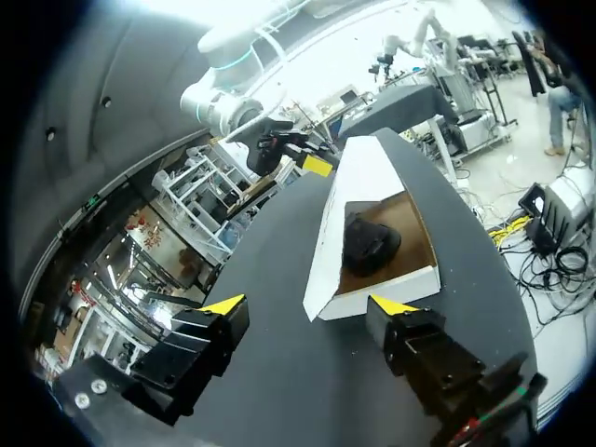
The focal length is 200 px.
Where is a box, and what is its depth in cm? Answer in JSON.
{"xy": [410, 285], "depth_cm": 15.5}
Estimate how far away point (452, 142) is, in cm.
120.9
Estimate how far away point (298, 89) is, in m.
3.634
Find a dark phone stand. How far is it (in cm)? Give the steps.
Pixel: (370, 245)
Edge pixels: (357, 276), (377, 222)
Size in the image = √((377 − 357)² + (276 − 222)²) = 58 px
True size ≈ 7.6 cm
Depth = focal length × true size / size in the image = 200 × 7.6 / 58 = 26.2 cm
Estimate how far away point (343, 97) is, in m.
3.416
